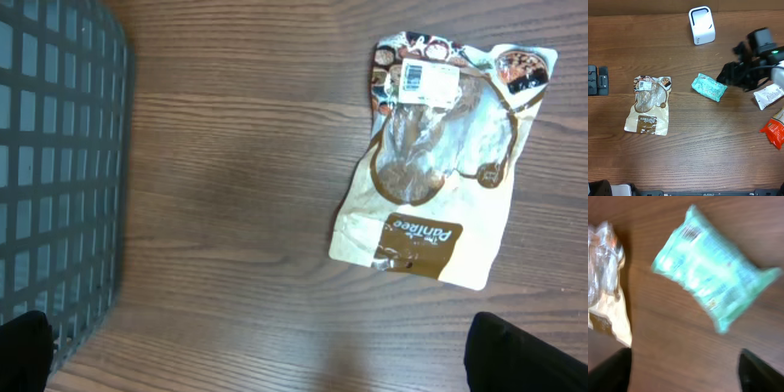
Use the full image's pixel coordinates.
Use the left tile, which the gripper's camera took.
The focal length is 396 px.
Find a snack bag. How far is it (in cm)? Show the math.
Pixel: (443, 158)
Edge pixels: (415, 274), (467, 45)
Apparent size = sqrt((467 - 415)^2 + (274 - 45)^2) = 235 px
True size: about 22.2 cm
Depth = focal length * true size / apparent size = 396 * 22.2 / 235 = 37.4 cm
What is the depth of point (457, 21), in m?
0.374
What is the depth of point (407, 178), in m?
0.388
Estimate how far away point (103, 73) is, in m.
0.369
